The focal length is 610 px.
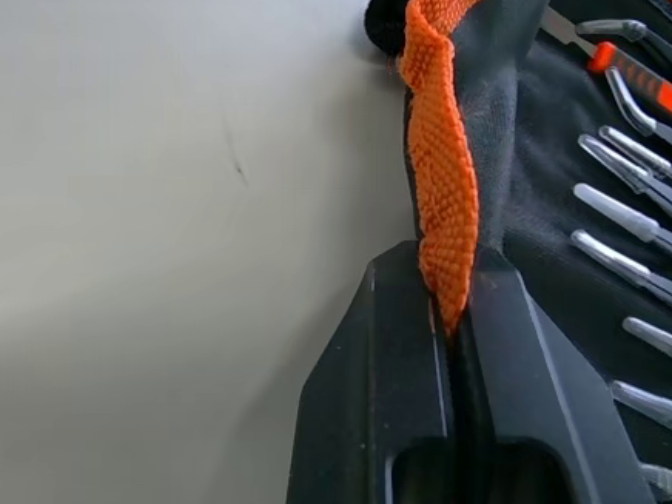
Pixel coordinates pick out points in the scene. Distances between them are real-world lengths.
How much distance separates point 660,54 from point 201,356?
17.6 cm

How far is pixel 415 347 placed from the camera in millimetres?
67

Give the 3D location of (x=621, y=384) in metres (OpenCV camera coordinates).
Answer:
(0.055, 0.026, 0.115)

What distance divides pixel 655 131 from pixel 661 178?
0.68 inches

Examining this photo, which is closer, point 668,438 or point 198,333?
point 198,333

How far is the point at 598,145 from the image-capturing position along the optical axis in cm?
15.2

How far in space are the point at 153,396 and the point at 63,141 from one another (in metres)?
0.040

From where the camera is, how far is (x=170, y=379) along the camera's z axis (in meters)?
0.084

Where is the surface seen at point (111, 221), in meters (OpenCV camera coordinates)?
(-0.032, -0.004, 0.088)

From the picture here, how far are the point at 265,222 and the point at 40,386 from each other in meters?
0.039

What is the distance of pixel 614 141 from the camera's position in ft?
0.520

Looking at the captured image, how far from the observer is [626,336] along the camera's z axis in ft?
0.399

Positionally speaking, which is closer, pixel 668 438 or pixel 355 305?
pixel 355 305

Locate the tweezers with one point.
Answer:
(654, 225)

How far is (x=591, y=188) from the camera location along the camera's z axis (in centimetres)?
14.1

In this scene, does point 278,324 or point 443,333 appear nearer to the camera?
point 443,333

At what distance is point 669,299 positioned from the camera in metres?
0.134

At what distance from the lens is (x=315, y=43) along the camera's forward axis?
121 mm
